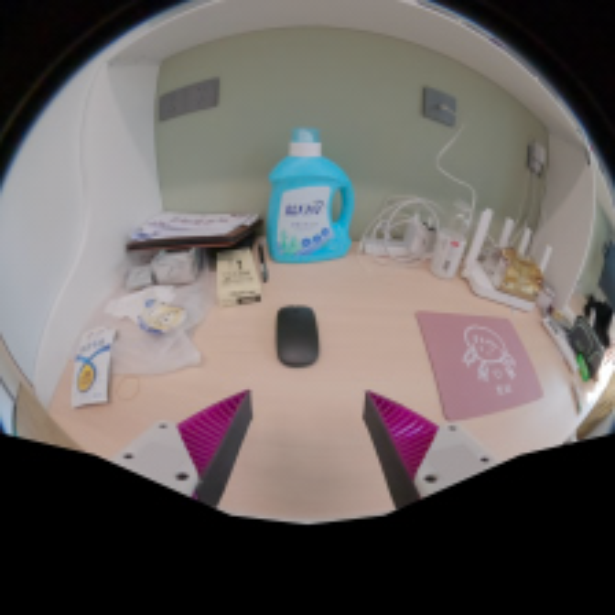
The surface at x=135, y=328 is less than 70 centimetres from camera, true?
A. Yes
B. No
A. Yes
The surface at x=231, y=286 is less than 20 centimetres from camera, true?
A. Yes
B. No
B. No
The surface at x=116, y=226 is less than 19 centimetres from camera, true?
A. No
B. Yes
A. No
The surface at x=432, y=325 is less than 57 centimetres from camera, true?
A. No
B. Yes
B. Yes
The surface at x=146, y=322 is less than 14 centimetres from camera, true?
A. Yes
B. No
B. No
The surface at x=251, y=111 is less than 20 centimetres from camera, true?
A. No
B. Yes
A. No
